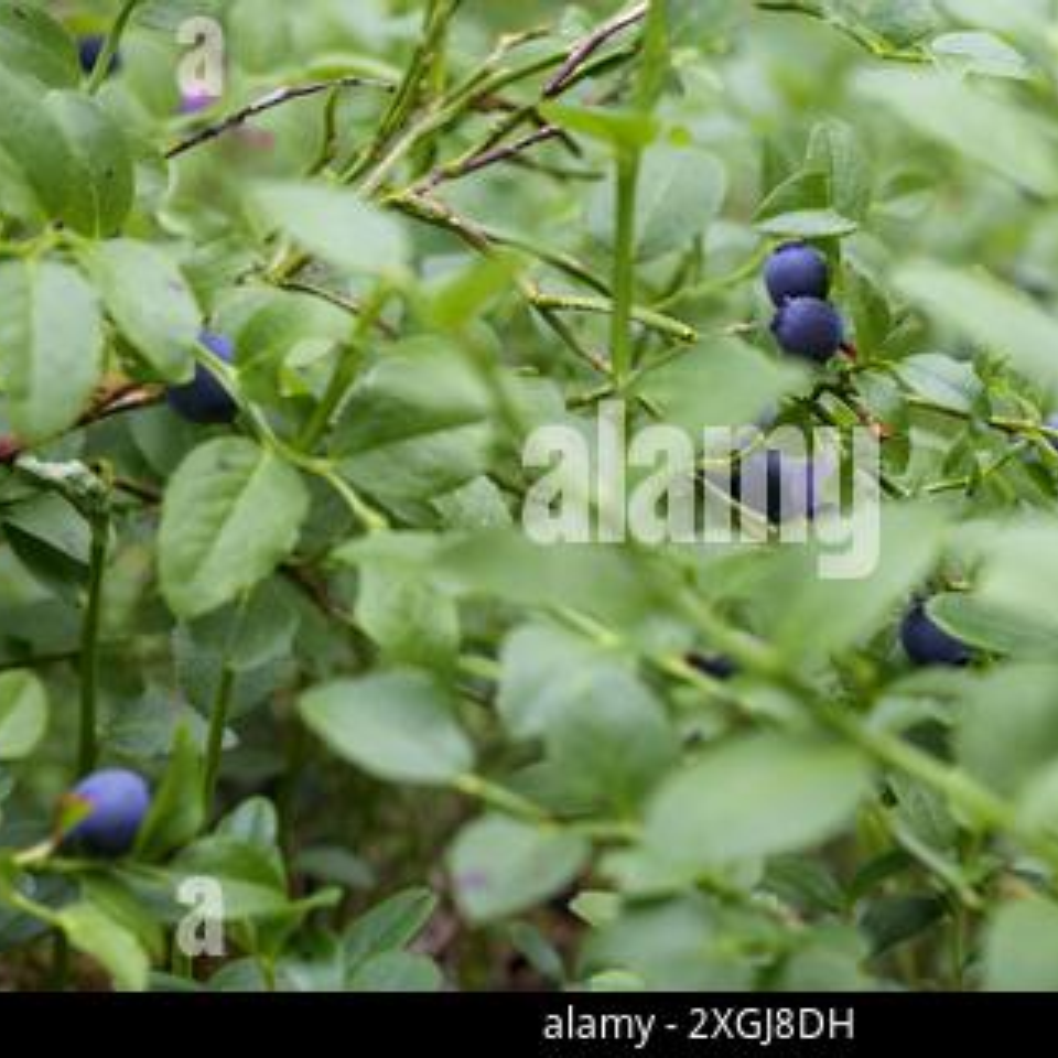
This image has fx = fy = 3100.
Q: Need to know how long the berry cluster at pixel column 805, row 302 is before moving on.
A: Roughly 12 mm at its longest.
Q: I'd like to know which is nearer the camera: the blueberry at pixel column 110, row 811 or the berry cluster at pixel column 805, row 302.
A: That would be the blueberry.
Q: Give the 3D distance separating the berry cluster at pixel column 805, row 302 and the blueberry at pixel column 110, row 811.
A: About 91 mm.
